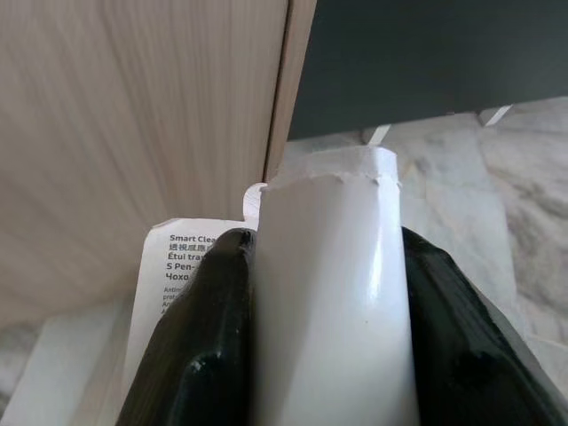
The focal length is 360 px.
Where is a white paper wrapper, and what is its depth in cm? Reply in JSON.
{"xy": [334, 361], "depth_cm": 5.6}
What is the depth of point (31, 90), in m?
0.191
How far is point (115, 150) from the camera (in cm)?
25.4
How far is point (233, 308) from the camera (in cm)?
6.2
